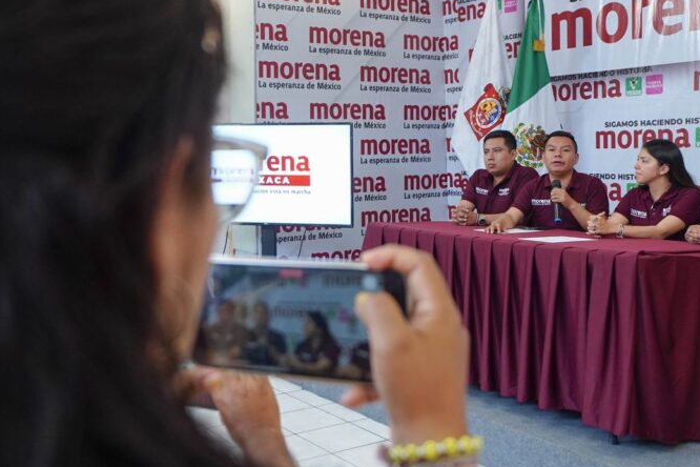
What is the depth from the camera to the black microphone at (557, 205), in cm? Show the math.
Edge pixels: (556, 178), (559, 225)
Actual span across the line of sight ≈ 25.2 cm
Apparent span = √((559 - 556)² + (225 - 178)²) = 47 px
Focal length ≈ 870 px
Distance = focal length · actual span / apparent span = 870 · 25.2 / 47 = 466.5 cm
